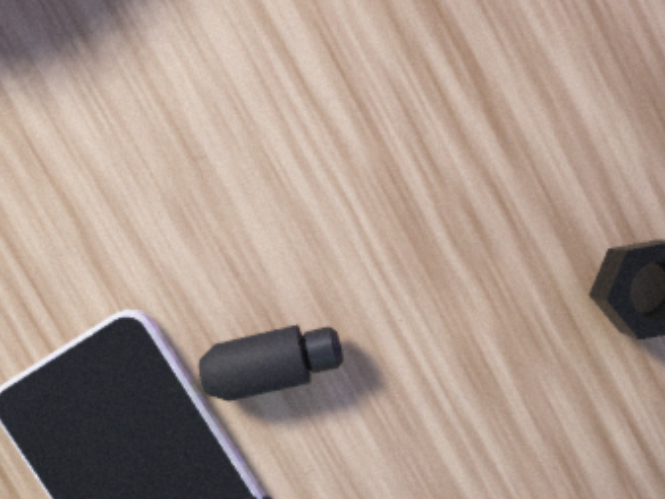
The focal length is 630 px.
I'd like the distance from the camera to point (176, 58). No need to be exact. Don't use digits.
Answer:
twenty-four centimetres
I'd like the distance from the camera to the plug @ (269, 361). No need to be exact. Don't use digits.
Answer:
twenty-two centimetres
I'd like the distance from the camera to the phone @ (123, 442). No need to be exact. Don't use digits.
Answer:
twenty-four centimetres
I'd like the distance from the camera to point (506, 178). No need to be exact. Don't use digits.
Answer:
twenty-four centimetres
